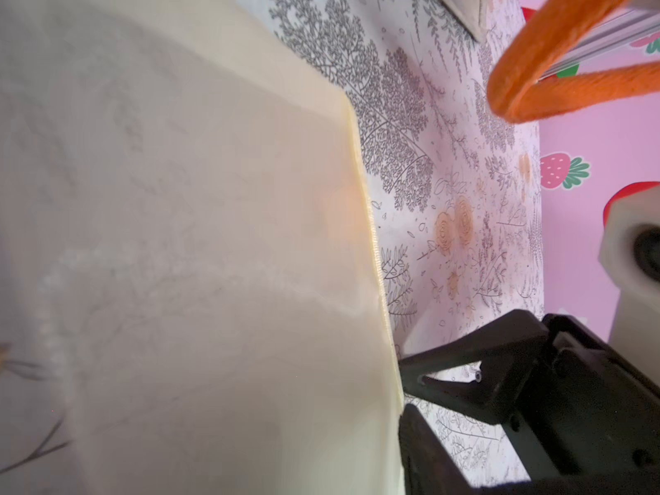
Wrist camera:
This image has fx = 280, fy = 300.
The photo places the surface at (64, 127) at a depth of 2.6 in.
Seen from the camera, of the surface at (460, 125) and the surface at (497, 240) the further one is the surface at (497, 240).
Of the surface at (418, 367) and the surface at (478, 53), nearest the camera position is the surface at (418, 367).
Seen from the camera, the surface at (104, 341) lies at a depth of 2.6 in.
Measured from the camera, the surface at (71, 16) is 2.6 in away.
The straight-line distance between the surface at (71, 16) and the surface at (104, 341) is 2.7 in.
